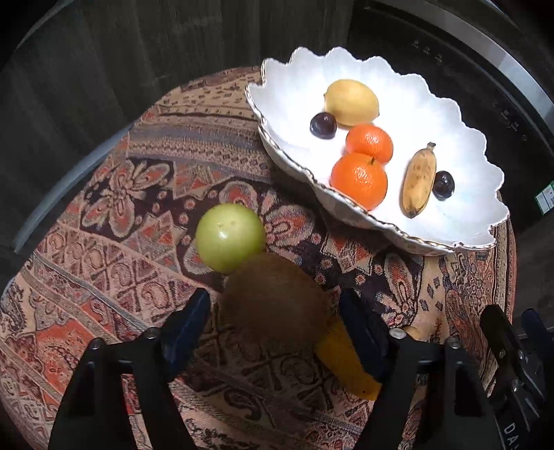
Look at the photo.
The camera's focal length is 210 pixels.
(1) Checking: how far is the lemon at [351, 102] from my camera right now? Reply in plain English.
Solution: The range from the camera to the lemon at [351, 102] is 173 mm.
(2) Estimate how far from the lens the green apple at [230, 237] is. Reply in plain English.
Solution: The camera sees the green apple at [230, 237] at a depth of 124 mm.
(3) Find the distance between the brown kiwi at [275, 308] and the camera. Reply in plain English.
Solution: From the lens, the brown kiwi at [275, 308] is about 100 mm away.
